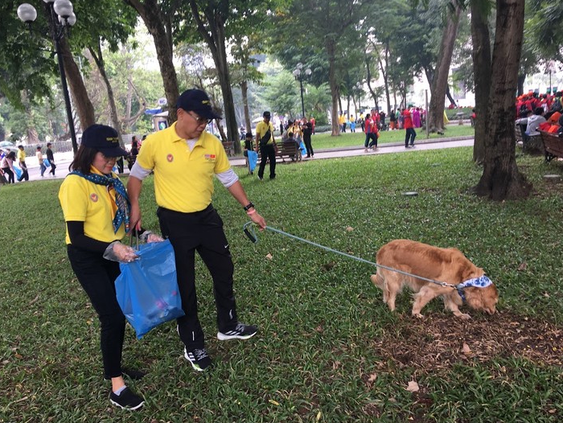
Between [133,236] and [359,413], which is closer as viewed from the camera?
[359,413]

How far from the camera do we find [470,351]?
3.06 metres

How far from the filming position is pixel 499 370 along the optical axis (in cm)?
283

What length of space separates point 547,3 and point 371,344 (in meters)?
22.1

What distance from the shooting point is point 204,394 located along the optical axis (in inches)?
115

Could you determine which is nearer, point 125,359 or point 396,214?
point 125,359

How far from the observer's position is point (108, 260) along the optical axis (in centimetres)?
270

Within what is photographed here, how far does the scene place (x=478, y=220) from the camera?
6.00 metres

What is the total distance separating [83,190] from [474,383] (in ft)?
9.09

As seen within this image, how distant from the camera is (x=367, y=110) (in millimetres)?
55473

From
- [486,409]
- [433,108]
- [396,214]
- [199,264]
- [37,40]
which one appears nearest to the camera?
[486,409]

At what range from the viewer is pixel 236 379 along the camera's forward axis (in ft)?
9.93

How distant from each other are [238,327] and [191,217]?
1129mm

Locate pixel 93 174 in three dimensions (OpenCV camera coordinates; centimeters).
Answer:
(-118, -23, 262)

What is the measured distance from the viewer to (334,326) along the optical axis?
3.60 metres

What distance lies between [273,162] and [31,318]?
7953 millimetres

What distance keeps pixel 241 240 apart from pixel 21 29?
33.3 ft

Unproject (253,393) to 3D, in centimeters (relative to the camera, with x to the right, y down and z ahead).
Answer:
(-19, 126, 288)

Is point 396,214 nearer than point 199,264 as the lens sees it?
No

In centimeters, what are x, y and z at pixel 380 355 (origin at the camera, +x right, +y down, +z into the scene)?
(74, 108, 313)

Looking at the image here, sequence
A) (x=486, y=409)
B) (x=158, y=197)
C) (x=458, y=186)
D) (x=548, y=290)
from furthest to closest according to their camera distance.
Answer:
1. (x=458, y=186)
2. (x=548, y=290)
3. (x=158, y=197)
4. (x=486, y=409)

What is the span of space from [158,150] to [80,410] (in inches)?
73.9

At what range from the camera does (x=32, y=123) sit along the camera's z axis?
5338 cm
